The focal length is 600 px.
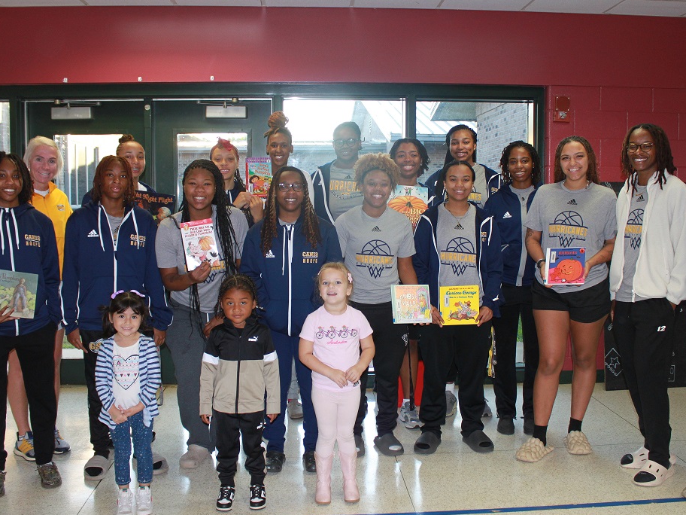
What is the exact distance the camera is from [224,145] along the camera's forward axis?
3.87 meters

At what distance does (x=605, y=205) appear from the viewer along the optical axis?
11.0 ft

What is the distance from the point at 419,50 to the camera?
4942 millimetres

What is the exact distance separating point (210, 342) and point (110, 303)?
0.63m

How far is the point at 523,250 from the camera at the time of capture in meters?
3.81

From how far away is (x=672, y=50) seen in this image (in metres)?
5.09

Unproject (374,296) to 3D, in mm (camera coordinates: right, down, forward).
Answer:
(179, 216, 3349)

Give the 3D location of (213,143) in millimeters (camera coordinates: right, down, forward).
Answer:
(-1105, -971, 5169)

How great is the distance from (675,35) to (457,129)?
2.57m

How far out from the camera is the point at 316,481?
3223mm

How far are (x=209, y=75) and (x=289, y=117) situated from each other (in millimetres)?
716

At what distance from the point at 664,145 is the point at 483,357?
59.4 inches

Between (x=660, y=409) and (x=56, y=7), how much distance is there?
5.15 m

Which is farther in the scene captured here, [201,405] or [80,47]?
[80,47]

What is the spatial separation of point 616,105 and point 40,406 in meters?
4.82

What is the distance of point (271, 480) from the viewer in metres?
3.24

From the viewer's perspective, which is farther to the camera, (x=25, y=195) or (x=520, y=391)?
(x=520, y=391)

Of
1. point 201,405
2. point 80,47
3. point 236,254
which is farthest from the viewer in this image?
point 80,47

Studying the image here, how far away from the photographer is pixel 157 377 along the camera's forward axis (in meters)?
2.92

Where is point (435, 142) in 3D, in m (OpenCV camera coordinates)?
(0.83, -1.03, 5.40)

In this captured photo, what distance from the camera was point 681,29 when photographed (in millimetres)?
5079

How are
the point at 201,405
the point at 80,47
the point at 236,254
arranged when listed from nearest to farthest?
the point at 201,405 < the point at 236,254 < the point at 80,47

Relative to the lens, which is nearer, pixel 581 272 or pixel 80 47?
pixel 581 272
